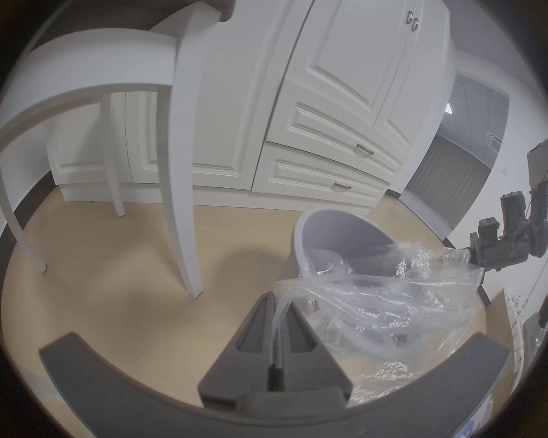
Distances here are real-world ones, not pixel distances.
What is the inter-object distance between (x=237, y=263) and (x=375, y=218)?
0.98 metres

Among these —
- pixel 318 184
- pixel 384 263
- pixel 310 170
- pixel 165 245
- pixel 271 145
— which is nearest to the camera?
pixel 384 263

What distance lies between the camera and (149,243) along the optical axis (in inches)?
12.71

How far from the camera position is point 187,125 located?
97mm

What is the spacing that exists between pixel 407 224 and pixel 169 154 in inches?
66.57

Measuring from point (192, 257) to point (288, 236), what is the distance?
36.2 centimetres

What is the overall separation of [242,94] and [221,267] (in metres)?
0.45

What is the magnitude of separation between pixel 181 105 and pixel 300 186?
1.673 ft

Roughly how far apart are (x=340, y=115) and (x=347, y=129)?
6.5 cm

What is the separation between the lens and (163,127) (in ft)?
0.29

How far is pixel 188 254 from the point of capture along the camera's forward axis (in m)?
0.19

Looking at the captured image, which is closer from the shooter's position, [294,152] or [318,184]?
[294,152]

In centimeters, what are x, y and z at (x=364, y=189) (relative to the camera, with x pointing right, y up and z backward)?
(46.8, 15.3, -68.4)

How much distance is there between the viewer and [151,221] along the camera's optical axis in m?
0.38

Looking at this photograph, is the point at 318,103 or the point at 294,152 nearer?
the point at 318,103

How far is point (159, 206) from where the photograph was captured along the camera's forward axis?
1.411 feet

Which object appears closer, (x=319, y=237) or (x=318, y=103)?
(x=319, y=237)

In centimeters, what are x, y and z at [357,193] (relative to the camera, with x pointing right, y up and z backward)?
(42.8, 13.2, -69.1)

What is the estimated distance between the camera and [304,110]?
36.2 cm

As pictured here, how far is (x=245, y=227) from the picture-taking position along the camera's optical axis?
0.49 metres

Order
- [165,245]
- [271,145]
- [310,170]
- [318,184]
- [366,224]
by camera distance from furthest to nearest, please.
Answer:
[318,184]
[310,170]
[271,145]
[165,245]
[366,224]

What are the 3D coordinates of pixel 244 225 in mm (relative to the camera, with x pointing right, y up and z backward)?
(-101, -22, -494)

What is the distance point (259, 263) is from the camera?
397 millimetres
